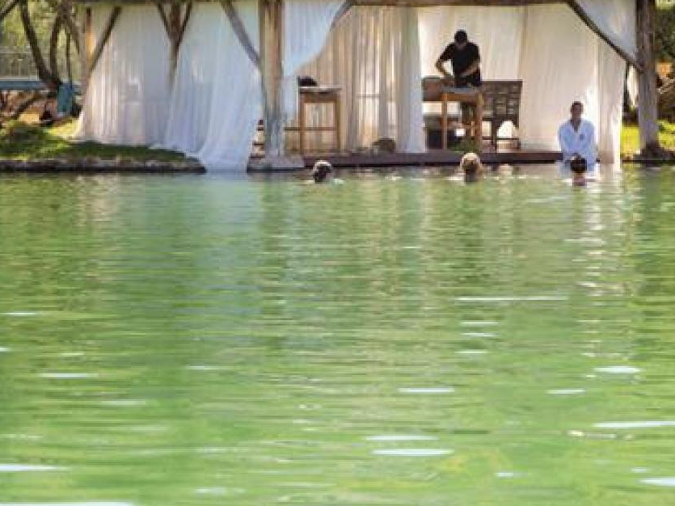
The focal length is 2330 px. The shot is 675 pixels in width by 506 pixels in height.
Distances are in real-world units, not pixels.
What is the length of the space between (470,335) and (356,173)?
1855 cm

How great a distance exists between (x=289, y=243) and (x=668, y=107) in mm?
22046

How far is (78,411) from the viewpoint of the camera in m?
9.84

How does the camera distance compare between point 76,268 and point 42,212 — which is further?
point 42,212

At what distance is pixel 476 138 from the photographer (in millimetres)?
33606

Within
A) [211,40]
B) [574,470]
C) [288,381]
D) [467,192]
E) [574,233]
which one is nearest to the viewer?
[574,470]

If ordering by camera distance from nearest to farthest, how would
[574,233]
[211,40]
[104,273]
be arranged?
[104,273] < [574,233] < [211,40]

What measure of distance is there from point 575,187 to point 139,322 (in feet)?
45.9

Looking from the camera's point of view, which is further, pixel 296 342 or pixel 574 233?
pixel 574 233

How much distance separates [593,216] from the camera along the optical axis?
72.2 feet

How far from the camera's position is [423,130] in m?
34.2

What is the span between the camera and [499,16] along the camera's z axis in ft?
119

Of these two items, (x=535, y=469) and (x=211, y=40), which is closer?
(x=535, y=469)

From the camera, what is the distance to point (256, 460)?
858 cm

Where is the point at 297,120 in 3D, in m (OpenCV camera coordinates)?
(-0.59, -1.99, 34.98)

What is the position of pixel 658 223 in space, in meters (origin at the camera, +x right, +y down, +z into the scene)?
(2.93, -0.27, 21.10)

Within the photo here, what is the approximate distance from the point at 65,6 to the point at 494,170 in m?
11.8

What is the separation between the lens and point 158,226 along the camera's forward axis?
21010mm

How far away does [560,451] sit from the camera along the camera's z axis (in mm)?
8663

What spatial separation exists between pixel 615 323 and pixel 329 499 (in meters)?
5.42

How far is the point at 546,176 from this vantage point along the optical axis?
2950 centimetres

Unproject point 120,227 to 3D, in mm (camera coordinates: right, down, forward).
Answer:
(-1945, -230, 21027)

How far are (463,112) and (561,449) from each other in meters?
25.8
